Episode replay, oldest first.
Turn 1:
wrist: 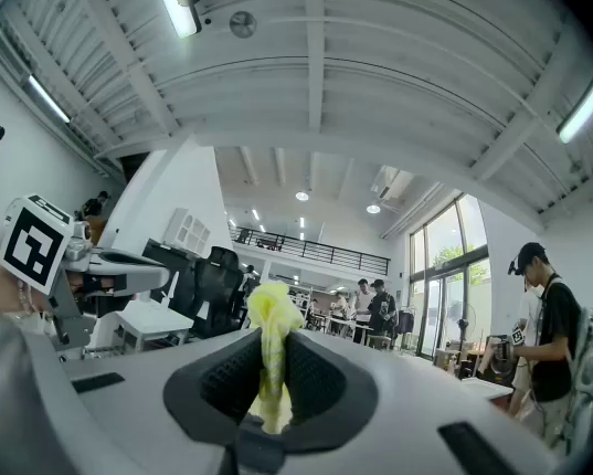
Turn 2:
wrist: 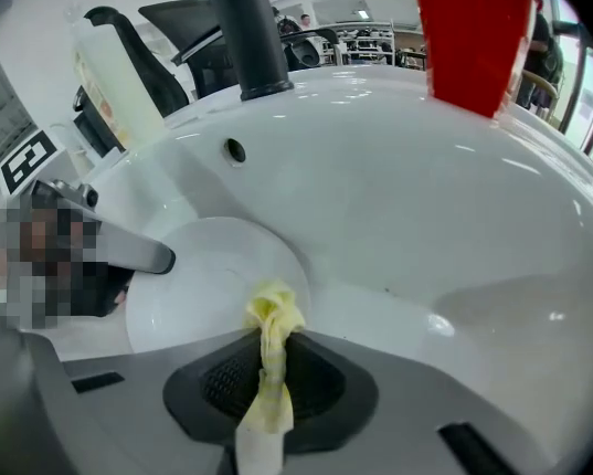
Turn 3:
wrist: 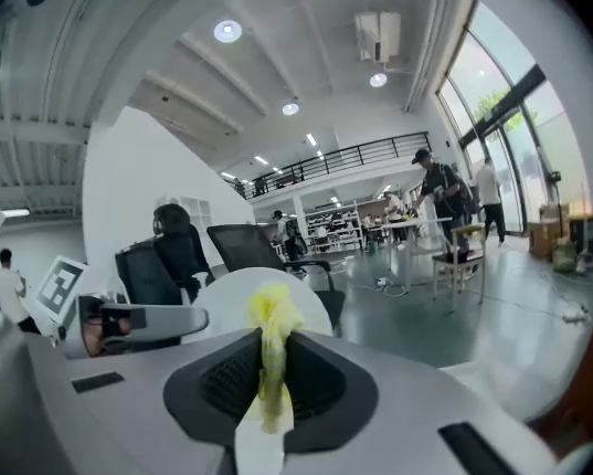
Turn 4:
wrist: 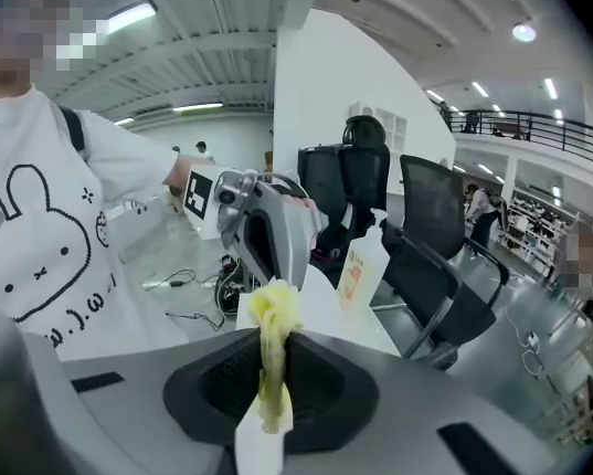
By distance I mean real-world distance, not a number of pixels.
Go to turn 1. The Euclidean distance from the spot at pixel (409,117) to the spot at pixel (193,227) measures 3.58m.
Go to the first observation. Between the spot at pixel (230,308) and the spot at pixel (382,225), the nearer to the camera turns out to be the spot at pixel (230,308).
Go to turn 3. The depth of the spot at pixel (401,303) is 1.50m.
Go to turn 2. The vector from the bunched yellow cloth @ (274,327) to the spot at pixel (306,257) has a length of 0.07m.
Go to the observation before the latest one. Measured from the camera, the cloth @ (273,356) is 0.08m away.
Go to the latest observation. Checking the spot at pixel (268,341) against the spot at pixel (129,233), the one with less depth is the spot at pixel (268,341).
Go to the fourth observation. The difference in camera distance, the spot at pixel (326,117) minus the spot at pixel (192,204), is 1.72m.
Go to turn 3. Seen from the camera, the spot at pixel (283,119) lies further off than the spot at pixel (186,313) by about 5.21m.
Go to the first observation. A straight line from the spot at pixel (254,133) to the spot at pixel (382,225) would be 6.81m long.
